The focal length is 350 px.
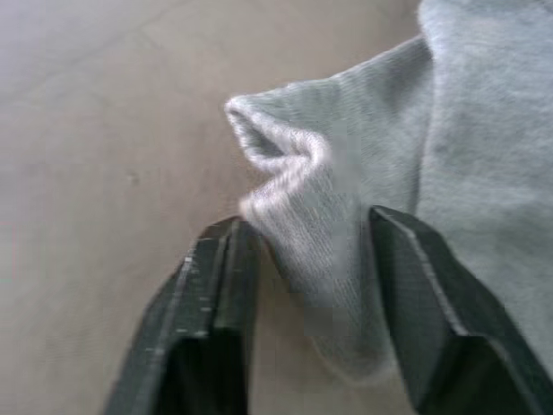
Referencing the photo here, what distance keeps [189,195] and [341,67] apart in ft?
0.23

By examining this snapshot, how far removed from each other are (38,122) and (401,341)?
0.12 meters

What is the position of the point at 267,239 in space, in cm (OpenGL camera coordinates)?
(-0.2, -0.8, -8.9)

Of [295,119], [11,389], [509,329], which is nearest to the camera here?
[509,329]

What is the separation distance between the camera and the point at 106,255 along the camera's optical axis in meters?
0.10

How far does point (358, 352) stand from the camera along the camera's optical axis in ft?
0.29

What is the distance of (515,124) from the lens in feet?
0.36

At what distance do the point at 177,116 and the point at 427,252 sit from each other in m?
0.09

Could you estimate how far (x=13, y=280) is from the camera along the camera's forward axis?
0.294 ft

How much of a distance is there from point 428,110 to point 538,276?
5.9cm

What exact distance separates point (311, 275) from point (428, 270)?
2.8 centimetres

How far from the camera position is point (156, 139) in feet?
0.36

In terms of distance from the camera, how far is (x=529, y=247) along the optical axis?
10.1cm

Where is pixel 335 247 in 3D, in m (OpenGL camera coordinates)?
(0.014, -0.010, -0.085)

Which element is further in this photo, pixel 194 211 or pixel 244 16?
pixel 244 16

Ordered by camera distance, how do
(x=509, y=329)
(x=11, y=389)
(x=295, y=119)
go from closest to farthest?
(x=509, y=329) → (x=11, y=389) → (x=295, y=119)

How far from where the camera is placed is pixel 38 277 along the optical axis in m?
0.09

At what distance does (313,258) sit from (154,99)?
75mm

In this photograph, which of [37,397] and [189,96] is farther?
[189,96]

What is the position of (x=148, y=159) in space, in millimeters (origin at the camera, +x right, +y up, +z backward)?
(-39, 15, -108)

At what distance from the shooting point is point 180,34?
0.414 ft

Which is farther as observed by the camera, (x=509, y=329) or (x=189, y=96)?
(x=189, y=96)

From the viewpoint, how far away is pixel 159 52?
12.2cm
